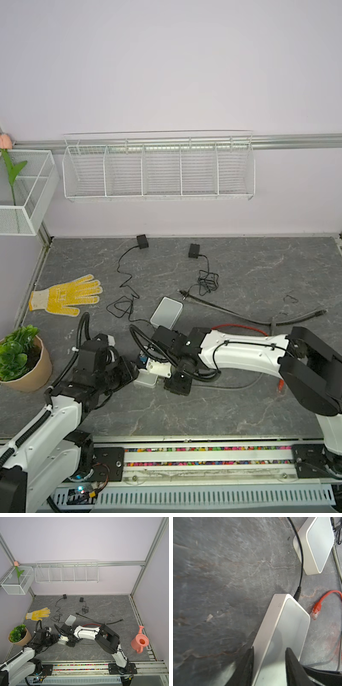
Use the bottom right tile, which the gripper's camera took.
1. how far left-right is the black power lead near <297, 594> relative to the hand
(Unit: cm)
4.8 cm right
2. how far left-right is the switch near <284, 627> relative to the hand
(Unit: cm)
2.0 cm right
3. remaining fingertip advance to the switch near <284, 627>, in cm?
2.0 cm
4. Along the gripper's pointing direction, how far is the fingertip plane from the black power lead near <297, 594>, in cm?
7.4 cm
